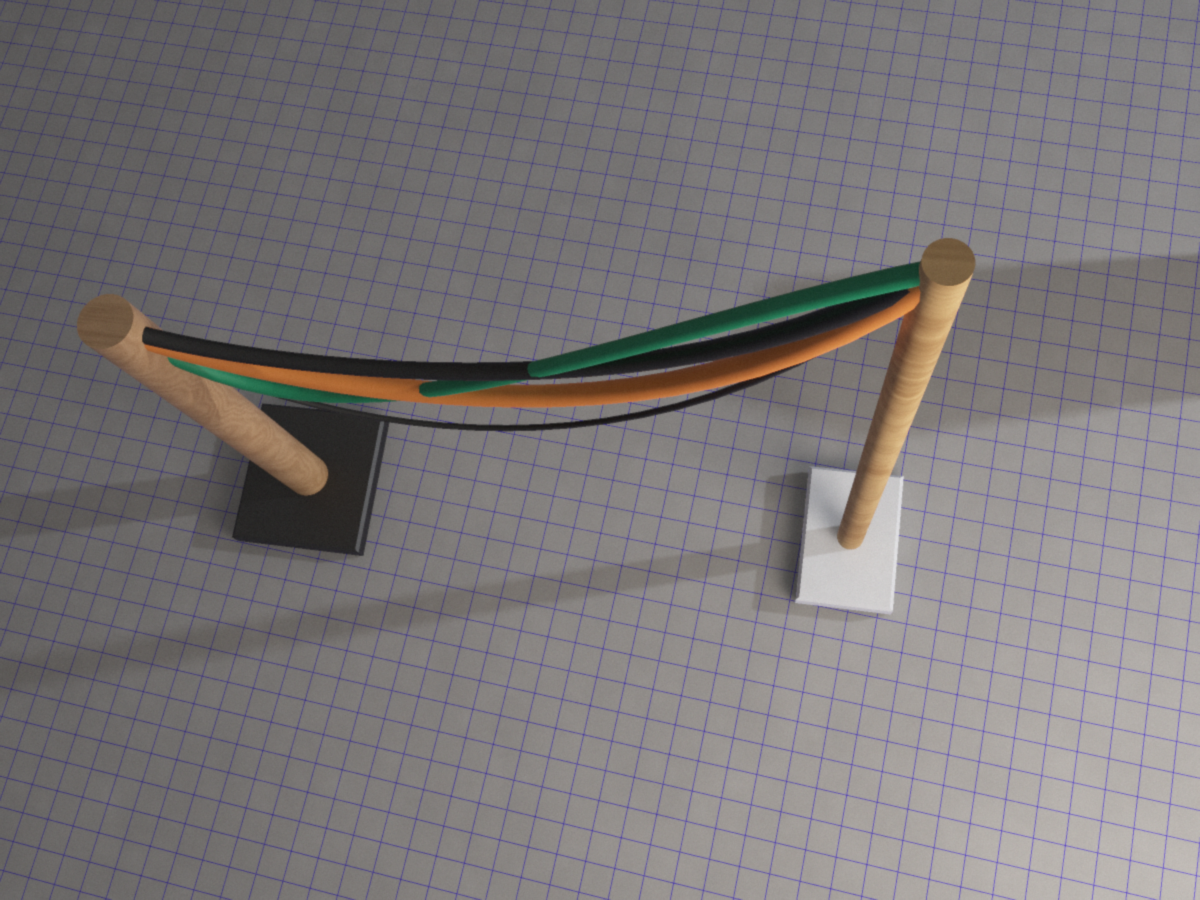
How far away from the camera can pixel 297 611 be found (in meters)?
0.83

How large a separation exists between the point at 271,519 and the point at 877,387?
41.3 cm

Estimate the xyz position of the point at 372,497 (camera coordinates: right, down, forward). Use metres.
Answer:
(-0.153, 0.032, 0.835)

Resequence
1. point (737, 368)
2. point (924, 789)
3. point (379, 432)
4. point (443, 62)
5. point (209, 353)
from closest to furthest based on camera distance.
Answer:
point (737, 368) → point (209, 353) → point (924, 789) → point (379, 432) → point (443, 62)

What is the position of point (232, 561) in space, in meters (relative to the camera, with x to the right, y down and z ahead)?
(-0.249, 0.076, 0.841)

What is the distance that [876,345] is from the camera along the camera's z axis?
2.724 feet

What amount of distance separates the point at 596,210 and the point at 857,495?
329 millimetres

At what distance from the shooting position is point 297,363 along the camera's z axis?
587 mm

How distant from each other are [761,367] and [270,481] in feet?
1.48

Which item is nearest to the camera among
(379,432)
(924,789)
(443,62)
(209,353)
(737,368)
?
(737,368)

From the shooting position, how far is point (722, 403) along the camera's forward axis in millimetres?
832

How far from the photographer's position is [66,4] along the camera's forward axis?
988mm

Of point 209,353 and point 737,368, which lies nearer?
point 737,368

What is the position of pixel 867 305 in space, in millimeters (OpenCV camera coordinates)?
(92, -50, 426)

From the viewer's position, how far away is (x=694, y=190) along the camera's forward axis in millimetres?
878

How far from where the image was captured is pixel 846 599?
771mm

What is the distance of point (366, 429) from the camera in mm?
840

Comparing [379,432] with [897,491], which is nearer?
[897,491]

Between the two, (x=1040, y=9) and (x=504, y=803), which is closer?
(x=504, y=803)

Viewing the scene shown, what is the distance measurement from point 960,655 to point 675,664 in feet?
0.58

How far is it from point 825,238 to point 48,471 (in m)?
0.57

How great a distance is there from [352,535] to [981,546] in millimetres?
407

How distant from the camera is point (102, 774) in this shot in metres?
0.81
